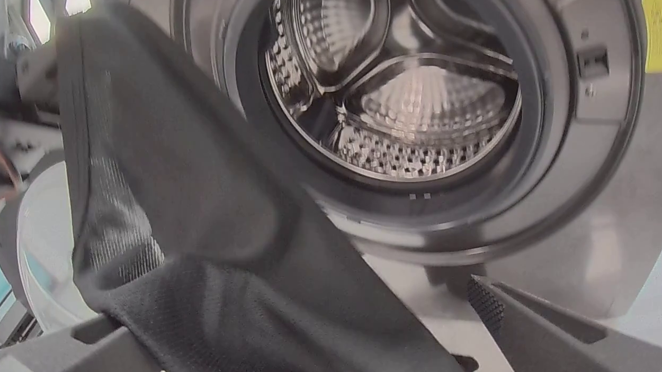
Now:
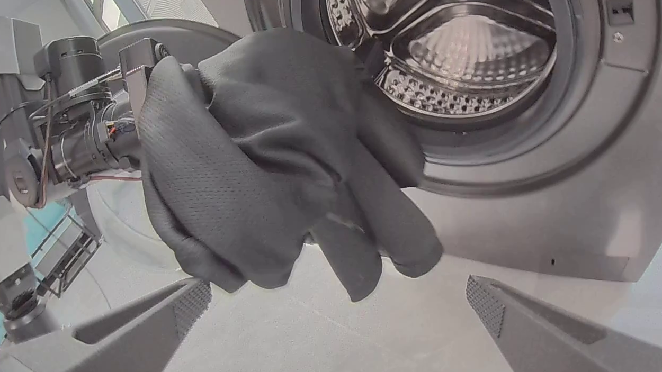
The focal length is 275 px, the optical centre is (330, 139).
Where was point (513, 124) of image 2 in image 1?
[478, 188]
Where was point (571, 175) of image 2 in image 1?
[544, 234]
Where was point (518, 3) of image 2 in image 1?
[469, 51]
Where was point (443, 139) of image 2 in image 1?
[403, 206]
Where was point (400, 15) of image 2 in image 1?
[350, 70]
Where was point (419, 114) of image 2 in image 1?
[377, 180]
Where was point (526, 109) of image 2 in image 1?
[489, 169]
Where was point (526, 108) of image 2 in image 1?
[490, 167]
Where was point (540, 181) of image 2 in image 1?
[512, 241]
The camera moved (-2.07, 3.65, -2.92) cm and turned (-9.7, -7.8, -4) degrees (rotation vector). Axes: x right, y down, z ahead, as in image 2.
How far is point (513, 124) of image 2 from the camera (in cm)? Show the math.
Match in image 1: (478, 188)
Lens distortion: too large to triangulate
Depth: about 27.8 cm
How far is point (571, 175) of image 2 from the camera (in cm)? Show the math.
Match in image 1: (544, 234)
Lens distortion: too large to triangulate
Depth: about 24.6 cm
